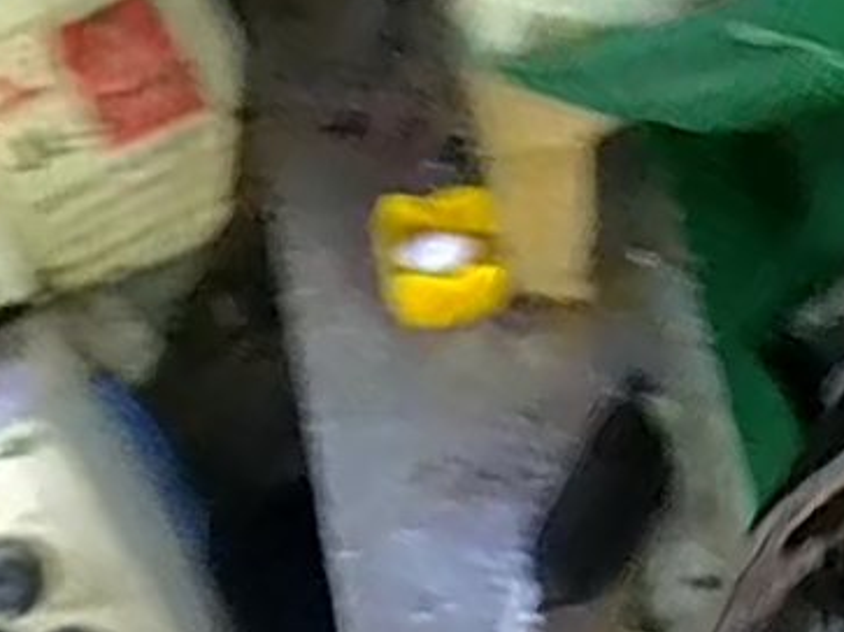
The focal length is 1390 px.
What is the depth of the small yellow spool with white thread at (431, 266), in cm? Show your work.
Opposite edges: (439, 187), (439, 330)
Actual size: about 7.8 cm
Size in the image = 330 - 187 = 143 px
Depth = focal length * actual size / size in the image = 1390 * 7.8 / 143 = 75.8 cm
